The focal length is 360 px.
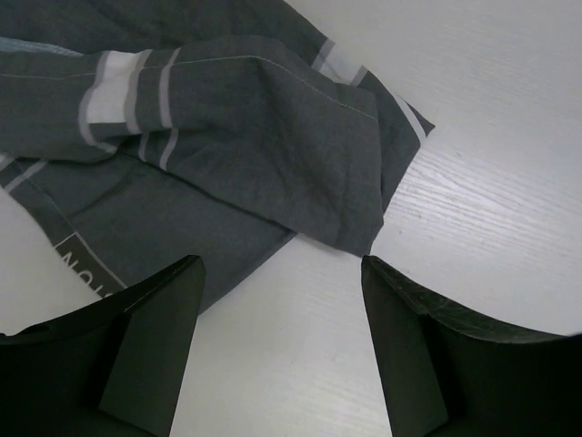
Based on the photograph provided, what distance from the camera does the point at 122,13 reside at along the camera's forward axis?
0.866 feet

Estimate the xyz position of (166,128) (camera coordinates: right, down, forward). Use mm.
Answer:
(-81, -61, 227)

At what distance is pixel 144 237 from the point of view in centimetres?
26.9

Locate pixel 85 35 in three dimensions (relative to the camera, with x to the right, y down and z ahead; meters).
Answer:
(-0.153, -0.138, 0.258)

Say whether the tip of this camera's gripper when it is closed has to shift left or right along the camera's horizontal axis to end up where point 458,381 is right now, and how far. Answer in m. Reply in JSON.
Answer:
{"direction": "right", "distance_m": 0.035}

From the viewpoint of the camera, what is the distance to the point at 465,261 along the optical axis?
0.27m

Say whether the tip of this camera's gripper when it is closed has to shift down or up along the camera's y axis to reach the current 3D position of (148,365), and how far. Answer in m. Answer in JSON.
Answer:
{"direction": "down", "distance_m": 0.022}

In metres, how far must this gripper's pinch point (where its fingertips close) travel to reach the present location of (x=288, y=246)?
0.12

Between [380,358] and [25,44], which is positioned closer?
[380,358]

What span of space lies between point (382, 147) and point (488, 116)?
8.4 centimetres

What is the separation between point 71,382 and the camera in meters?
0.06

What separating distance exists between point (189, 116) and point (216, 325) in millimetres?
153

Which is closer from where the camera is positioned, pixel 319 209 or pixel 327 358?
pixel 319 209

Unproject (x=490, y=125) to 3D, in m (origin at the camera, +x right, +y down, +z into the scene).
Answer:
(0.149, -0.074, 0.266)

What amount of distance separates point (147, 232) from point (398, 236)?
7.51 inches

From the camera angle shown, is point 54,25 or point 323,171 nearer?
point 323,171

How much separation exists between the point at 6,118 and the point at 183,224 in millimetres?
133

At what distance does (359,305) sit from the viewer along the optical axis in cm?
27.2

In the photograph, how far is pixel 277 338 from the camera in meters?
0.27

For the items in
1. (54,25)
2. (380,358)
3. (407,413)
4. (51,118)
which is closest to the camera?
(407,413)

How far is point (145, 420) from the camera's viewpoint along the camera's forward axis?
0.09 metres

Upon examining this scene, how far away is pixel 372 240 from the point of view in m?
0.25

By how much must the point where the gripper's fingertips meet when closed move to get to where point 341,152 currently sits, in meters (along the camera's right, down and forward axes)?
(0.036, -0.061, 0.076)

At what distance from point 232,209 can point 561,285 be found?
257 mm

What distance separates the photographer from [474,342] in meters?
0.06

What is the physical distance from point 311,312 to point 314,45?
0.20 meters

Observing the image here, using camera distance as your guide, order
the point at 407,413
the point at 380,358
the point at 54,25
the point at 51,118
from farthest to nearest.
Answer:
the point at 54,25, the point at 51,118, the point at 380,358, the point at 407,413
